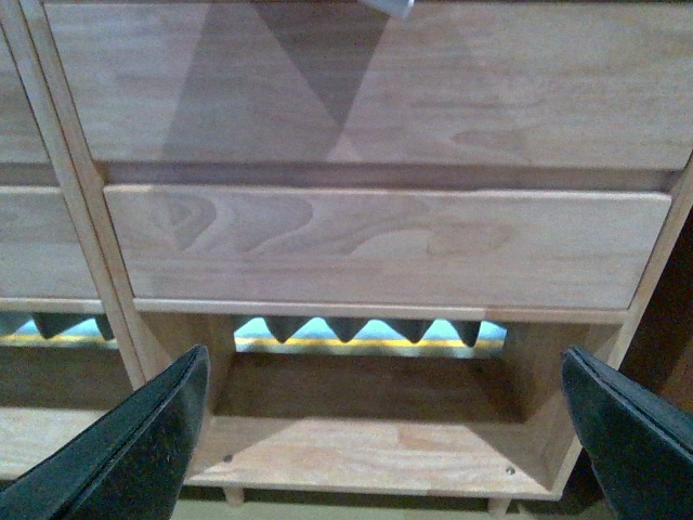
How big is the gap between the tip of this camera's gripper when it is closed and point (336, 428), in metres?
0.687

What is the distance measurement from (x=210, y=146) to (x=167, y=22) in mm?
102

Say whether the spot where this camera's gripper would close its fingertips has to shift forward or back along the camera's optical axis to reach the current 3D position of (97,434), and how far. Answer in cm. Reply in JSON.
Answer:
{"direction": "back", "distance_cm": 3.0}

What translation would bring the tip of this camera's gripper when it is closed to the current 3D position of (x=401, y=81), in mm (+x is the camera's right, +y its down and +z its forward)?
(37, -173, 253)

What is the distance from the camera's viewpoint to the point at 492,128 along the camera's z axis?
0.372 m

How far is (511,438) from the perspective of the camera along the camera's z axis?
72.7cm

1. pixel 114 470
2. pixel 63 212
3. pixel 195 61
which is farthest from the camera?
pixel 63 212

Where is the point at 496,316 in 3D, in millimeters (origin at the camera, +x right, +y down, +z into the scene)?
(168, 58, 482)

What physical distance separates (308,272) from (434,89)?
0.720 feet

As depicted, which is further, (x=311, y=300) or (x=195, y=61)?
(x=311, y=300)

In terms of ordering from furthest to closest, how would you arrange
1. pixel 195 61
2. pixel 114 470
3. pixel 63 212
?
pixel 63 212
pixel 195 61
pixel 114 470

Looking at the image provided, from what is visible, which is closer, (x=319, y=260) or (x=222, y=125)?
(x=222, y=125)

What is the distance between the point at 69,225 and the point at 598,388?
501 millimetres

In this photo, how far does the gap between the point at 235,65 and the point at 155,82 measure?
7.4cm

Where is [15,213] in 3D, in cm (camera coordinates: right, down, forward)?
(-34.3, -5.3, 44.3)

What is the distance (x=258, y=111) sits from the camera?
372 millimetres

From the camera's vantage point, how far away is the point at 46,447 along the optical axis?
73.9 centimetres

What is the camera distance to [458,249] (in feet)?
1.440

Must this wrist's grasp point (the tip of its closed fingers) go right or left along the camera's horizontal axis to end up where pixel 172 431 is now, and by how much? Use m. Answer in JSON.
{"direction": "left", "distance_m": 0.041}

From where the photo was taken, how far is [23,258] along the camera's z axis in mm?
474

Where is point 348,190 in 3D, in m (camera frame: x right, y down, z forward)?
(0.001, -0.071, 0.407)

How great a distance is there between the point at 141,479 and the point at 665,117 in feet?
1.473

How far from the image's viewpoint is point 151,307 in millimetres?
498

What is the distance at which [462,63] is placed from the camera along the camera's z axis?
1.130ft

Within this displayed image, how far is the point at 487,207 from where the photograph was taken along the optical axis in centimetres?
41.2

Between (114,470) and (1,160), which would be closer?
(114,470)

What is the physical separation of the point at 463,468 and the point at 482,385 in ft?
0.541
